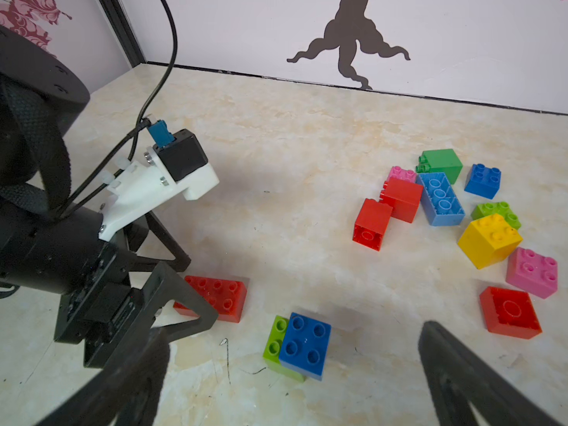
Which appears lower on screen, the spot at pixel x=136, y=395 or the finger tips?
The spot at pixel x=136, y=395 is lower in the 2D image.
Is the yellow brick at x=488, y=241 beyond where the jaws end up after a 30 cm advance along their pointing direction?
no
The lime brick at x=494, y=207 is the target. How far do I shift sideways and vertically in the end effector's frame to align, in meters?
Go 0.223 m right and 0.058 m down.
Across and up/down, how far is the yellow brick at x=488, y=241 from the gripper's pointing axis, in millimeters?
It's 186 mm right and 65 mm down.
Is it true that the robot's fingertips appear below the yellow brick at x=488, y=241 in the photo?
Yes.
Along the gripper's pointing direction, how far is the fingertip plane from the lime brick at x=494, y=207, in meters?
Close to 0.194 m.
